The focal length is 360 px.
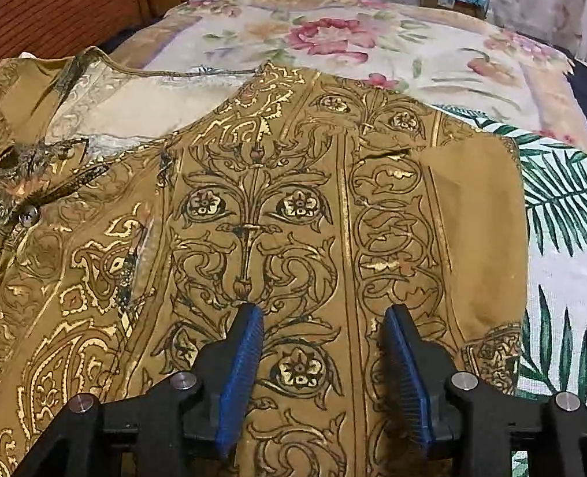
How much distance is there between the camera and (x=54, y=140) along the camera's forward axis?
0.22m

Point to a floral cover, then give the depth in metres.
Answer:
[326,44], 0.839 metres

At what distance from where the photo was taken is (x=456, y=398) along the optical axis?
0.236 feet

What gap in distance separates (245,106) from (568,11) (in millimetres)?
1910

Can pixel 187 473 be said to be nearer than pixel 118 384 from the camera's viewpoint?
Yes

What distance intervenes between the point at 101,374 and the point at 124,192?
0.10 m

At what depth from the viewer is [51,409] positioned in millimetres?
110

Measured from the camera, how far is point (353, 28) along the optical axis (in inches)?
35.23

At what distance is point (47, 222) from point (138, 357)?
0.331ft

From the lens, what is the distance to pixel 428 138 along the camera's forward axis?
18.6 cm

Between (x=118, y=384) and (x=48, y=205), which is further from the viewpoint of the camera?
(x=48, y=205)

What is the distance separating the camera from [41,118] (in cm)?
23.7

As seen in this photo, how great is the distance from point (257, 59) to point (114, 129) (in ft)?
2.25

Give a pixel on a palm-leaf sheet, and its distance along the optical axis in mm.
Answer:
(586, 246), 140 mm

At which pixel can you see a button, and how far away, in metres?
[30,215], 0.168 metres

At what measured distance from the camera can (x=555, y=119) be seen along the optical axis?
0.62 metres

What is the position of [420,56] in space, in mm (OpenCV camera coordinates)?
(314, -457, 786)

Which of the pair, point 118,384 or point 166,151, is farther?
point 166,151

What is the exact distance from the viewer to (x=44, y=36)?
0.71 meters

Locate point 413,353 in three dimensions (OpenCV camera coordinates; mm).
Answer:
(32, 32, 91)
